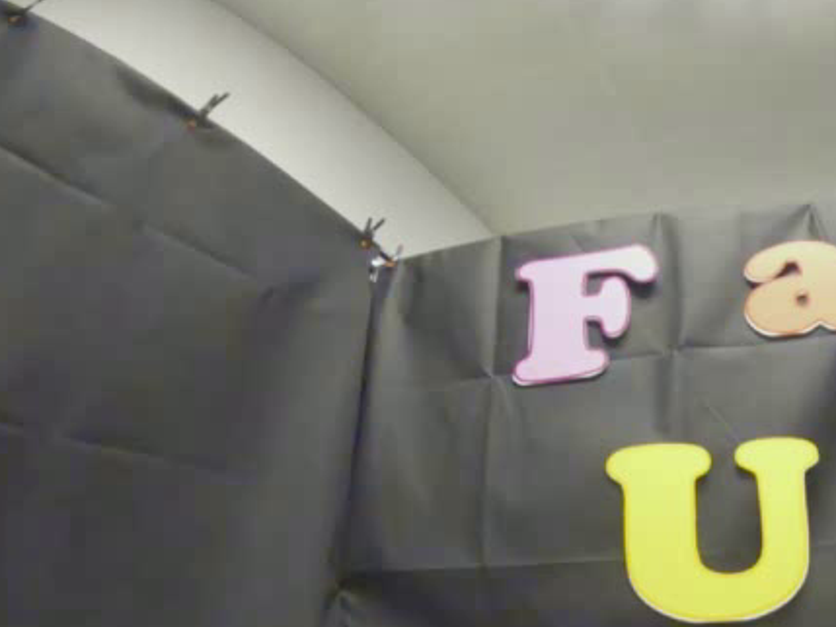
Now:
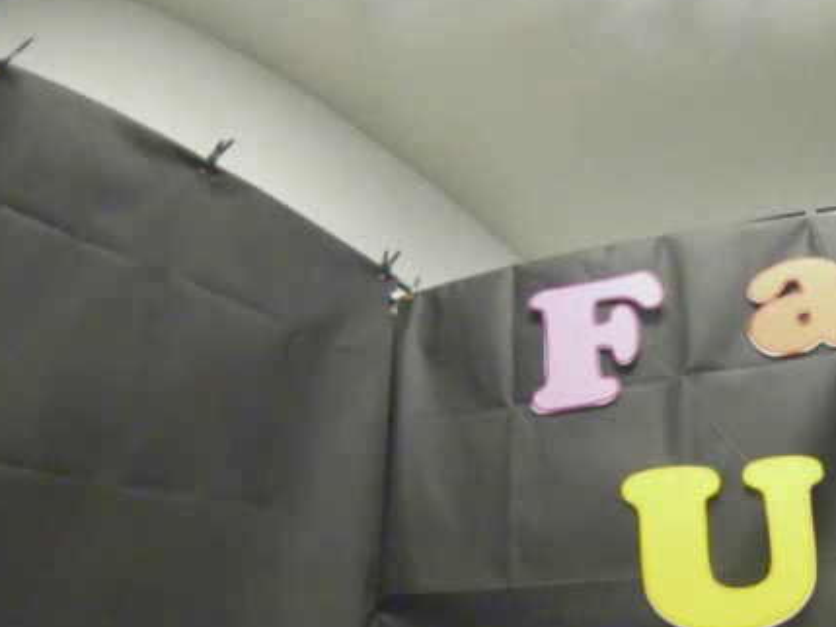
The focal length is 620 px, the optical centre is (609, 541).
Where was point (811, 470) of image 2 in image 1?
[806, 453]
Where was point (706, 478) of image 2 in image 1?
[696, 456]
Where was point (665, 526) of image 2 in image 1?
[651, 505]
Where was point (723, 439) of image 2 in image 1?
[715, 417]
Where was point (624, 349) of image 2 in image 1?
[614, 322]
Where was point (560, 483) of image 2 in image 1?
[540, 457]
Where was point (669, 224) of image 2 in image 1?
[663, 204]
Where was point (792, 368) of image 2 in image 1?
[788, 350]
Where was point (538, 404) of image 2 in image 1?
[521, 375]
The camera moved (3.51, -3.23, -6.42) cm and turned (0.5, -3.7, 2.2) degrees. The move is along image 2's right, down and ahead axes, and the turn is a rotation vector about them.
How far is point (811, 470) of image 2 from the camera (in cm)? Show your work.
In image 1: (806, 453)
Lens distortion: too large to triangulate
Estimated depth ≈ 103.4 cm
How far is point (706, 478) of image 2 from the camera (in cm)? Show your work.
In image 1: (696, 456)
Lens distortion: too large to triangulate
Estimated depth ≈ 108.8 cm
